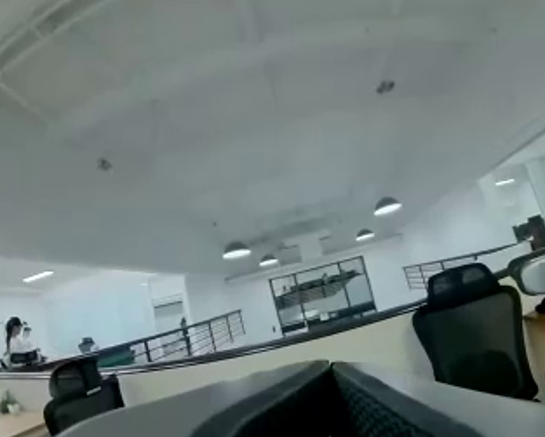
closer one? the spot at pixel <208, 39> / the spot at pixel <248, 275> the spot at pixel <208, 39>
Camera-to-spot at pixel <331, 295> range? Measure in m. 7.41m
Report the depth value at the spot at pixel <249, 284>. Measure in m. 7.88m
